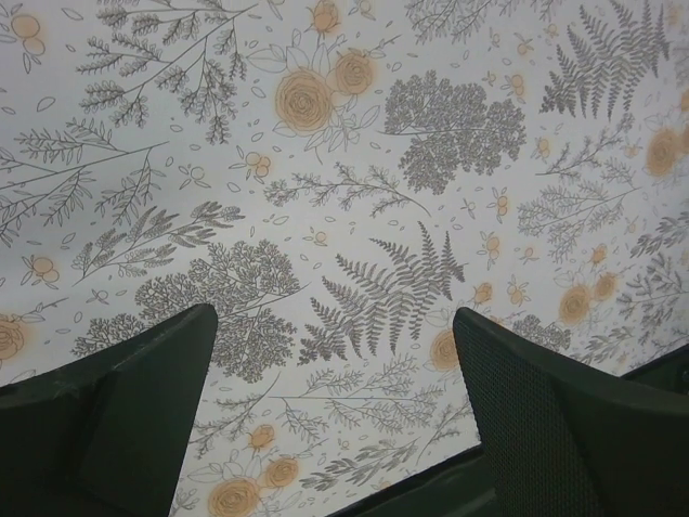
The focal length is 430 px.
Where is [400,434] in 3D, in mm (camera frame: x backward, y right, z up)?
(-375, 49, -155)

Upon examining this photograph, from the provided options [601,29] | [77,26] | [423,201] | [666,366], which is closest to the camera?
[77,26]

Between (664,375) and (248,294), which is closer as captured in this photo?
(248,294)

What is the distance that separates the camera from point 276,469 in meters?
0.336

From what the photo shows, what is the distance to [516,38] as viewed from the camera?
1.093ft

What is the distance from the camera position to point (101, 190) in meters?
0.250

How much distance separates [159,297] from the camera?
0.275 m

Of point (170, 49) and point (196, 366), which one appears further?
point (170, 49)

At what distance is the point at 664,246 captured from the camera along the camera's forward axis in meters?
0.454

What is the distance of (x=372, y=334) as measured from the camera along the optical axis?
0.342 meters

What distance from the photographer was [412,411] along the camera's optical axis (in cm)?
37.4

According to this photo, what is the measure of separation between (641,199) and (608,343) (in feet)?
0.498

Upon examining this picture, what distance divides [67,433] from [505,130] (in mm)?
356

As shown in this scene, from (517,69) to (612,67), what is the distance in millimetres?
106

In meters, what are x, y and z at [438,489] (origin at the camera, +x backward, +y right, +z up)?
(-0.406, 0.090, -0.222)

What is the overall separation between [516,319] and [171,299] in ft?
0.983

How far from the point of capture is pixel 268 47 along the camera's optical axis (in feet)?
0.880

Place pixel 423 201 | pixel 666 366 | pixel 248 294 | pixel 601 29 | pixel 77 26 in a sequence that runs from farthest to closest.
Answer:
pixel 666 366, pixel 601 29, pixel 423 201, pixel 248 294, pixel 77 26

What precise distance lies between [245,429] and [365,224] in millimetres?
180

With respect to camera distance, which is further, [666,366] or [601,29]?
[666,366]

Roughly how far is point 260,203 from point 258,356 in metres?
0.111

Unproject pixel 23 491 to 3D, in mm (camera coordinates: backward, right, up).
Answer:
(-62, -48, -35)

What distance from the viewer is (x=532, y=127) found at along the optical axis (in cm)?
35.7
